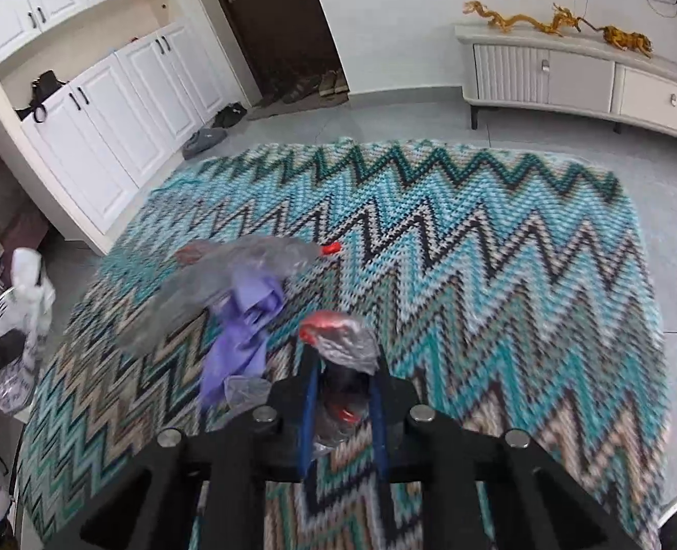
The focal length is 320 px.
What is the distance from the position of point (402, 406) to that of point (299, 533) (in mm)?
114

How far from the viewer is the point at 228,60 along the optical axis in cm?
180.8

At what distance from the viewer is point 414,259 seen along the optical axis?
0.689 feet

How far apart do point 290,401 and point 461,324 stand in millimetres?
123

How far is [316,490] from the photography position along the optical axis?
0.138 metres

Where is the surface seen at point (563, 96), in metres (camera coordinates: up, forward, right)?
(0.670, 0.810, 0.841)

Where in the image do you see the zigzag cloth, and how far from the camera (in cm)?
(502, 260), 18.8 cm

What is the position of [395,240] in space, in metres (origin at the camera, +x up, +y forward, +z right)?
(0.025, 0.225, 0.042)

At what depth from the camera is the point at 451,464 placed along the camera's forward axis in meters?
0.058

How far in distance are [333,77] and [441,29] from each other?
917 millimetres

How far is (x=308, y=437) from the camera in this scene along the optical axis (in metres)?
0.075

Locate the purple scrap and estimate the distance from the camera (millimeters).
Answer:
[246, 336], 194 millimeters

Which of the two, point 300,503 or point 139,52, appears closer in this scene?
point 300,503

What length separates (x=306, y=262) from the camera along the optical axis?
0.175 meters

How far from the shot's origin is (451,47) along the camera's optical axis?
1.046m

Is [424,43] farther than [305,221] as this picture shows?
Yes

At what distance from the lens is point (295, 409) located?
82mm

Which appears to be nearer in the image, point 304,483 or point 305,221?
point 304,483

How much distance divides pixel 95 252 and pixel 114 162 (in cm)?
53.0
